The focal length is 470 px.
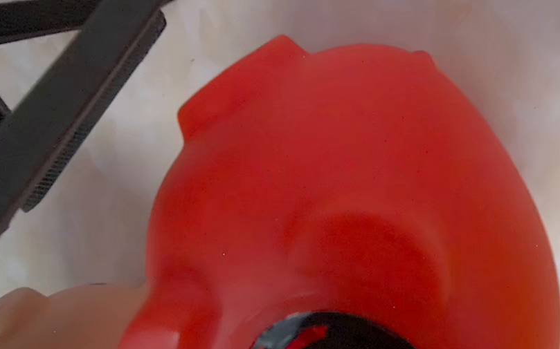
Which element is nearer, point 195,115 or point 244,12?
point 195,115

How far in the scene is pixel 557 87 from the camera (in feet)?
0.49

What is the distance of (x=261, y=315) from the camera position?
0.09 m

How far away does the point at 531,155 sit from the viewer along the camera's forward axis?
0.518 ft

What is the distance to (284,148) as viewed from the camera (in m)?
0.09

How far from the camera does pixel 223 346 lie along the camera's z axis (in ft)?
0.31

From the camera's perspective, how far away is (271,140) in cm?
9.4

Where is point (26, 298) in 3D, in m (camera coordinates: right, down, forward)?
(-0.092, 0.042, 0.191)

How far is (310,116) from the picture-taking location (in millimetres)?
94

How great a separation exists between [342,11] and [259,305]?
0.13 meters

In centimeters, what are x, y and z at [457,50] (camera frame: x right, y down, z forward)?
(6.7, -4.3, 16.4)

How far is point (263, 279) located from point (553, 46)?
0.13 meters

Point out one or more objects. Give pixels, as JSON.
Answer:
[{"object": "red pig", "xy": [345, 176]}]

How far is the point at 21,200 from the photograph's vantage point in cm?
10.3

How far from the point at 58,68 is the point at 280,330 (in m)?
0.07
